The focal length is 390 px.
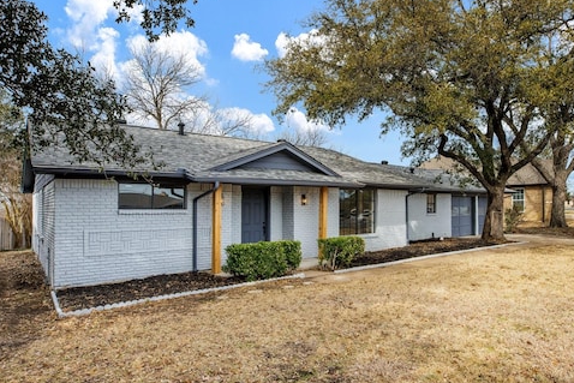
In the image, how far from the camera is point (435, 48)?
13799 millimetres

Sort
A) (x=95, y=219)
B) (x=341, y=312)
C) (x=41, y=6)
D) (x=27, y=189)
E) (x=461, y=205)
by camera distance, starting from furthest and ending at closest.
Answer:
(x=461, y=205), (x=27, y=189), (x=95, y=219), (x=341, y=312), (x=41, y=6)

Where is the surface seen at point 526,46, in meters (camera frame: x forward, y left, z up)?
(13.94, -9.01, 5.46)

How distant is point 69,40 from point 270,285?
6.11 meters

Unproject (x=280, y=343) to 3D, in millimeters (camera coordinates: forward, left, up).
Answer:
(5279, 73, -2020)

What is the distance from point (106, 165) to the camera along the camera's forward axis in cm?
874

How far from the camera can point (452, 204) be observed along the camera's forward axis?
19.2 m

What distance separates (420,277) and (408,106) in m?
6.81

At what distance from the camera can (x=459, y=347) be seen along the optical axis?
4.94 metres

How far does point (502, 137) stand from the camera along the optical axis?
16458 mm

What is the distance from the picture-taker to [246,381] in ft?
13.9

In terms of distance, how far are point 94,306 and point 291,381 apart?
4.70 metres

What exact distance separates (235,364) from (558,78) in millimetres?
13084

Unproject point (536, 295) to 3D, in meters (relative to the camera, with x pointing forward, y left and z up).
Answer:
(7.42, -4.91, -2.06)

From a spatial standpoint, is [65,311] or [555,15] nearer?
[65,311]

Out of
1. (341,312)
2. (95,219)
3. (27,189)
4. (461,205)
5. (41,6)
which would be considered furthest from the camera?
(461,205)

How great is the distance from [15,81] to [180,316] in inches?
163

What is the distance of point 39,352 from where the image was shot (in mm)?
5350

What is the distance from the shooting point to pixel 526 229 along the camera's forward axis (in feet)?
74.9

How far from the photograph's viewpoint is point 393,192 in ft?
49.4

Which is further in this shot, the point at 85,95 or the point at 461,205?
the point at 461,205

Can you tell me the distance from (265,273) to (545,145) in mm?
13246
